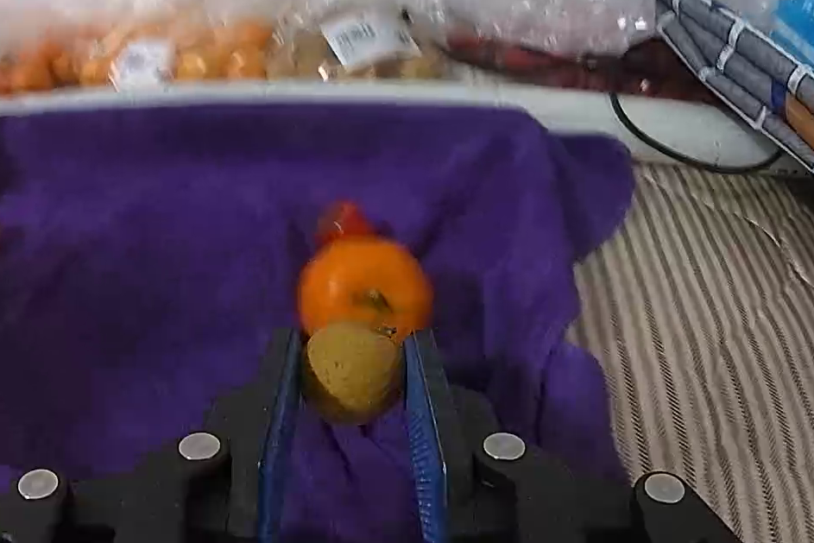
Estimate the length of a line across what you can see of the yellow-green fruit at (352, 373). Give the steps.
Actual span ≈ 2.2 cm
Opposite edges: (352, 322), (352, 423)
Span in pixels = 423 - 322 = 101 px
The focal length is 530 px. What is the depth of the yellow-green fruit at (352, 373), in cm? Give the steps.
Depth = focal length · actual span / span in pixels = 530 · 2.2 / 101 = 11.5 cm
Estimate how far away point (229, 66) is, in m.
0.326
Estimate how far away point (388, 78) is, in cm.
29.2
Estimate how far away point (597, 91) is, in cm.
26.4
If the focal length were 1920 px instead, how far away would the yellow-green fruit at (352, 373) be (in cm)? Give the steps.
Depth = focal length · actual span / span in pixels = 1920 · 2.2 / 101 = 41.8 cm
